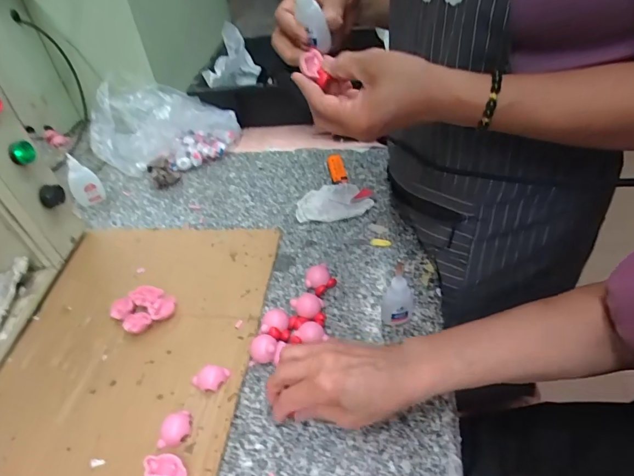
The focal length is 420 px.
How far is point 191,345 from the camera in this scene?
46.6 cm

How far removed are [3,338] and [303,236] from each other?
373 mm

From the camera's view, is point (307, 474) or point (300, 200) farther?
point (300, 200)

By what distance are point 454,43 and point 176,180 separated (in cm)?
51.3

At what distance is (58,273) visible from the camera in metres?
0.583

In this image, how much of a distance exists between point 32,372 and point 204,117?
49.7cm

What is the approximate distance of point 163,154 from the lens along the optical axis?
78.3cm

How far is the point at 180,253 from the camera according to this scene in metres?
0.578

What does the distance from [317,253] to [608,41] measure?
37.3cm

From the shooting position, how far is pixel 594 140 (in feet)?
1.060

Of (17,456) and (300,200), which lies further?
(300,200)

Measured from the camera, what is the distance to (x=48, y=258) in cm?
55.8

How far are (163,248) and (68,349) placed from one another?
174mm

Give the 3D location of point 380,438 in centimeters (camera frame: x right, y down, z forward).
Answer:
(5.7, 18.1, 38.0)

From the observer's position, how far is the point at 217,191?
710mm

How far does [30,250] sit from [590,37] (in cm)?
64.6

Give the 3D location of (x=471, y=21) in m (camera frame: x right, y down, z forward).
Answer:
(0.126, -0.177, 0.344)

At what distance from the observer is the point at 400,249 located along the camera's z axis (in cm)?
55.7

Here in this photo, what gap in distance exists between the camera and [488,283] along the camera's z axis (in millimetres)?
489

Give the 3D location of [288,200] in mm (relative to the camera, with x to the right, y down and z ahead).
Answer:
(-46, -59, 666)

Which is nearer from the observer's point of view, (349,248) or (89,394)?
(89,394)

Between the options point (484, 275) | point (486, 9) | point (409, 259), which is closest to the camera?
point (486, 9)

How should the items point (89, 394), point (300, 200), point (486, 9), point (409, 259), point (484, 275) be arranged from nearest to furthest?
point (486, 9), point (89, 394), point (484, 275), point (409, 259), point (300, 200)
